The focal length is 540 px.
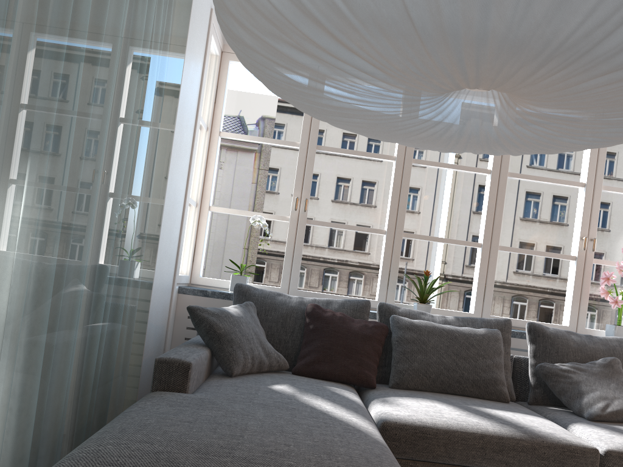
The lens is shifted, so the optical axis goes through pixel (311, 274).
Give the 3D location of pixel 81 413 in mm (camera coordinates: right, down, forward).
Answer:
(-867, 526, 2031)

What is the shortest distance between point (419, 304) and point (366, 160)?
5681 centimetres

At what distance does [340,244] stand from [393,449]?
188 ft

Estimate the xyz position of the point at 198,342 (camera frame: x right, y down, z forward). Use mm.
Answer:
(-582, 353, 2761)

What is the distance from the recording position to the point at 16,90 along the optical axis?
1.31 meters

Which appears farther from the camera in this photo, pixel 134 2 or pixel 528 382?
pixel 528 382

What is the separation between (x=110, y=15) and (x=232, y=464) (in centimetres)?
150

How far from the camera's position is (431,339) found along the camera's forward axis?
9.84 feet

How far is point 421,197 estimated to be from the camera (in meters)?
56.8

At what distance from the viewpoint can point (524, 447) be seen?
2.26 metres

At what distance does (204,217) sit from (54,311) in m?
2.14

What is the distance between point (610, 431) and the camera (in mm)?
2530

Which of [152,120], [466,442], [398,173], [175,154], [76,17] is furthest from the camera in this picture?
[398,173]

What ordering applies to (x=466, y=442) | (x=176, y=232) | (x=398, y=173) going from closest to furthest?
(x=466, y=442) → (x=176, y=232) → (x=398, y=173)

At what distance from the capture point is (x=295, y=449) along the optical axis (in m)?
1.59

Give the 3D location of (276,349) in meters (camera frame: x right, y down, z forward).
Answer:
(-0.20, 0.42, 3.00)

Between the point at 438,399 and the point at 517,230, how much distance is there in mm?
51875

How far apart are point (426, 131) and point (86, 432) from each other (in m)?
1.69

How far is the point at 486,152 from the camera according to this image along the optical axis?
1836 mm

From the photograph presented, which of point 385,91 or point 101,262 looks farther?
point 101,262

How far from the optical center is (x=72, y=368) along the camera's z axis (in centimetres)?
188

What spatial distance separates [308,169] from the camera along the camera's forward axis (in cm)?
379

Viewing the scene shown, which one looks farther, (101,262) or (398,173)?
(398,173)
